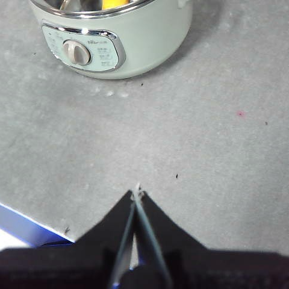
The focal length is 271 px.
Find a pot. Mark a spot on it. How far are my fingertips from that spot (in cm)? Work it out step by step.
Where the fingertips would meet: at (138, 195), depth ~ 13.4 cm
Pot: at (122, 36), depth ~ 35.1 cm
Ahead = object depth - fingertip depth = 35.1 - 13.4 = 21.7 cm
Right of the fingertips ~ -2.0 cm
Down from the fingertips ~ -16.4 cm
Distance = sqrt(ahead**2 + right**2 + down**2) = sqrt(21.7**2 + (-2.0)**2 + (-16.4)**2) = 27.3 cm
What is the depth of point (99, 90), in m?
0.445
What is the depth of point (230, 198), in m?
0.347
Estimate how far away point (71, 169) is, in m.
0.391
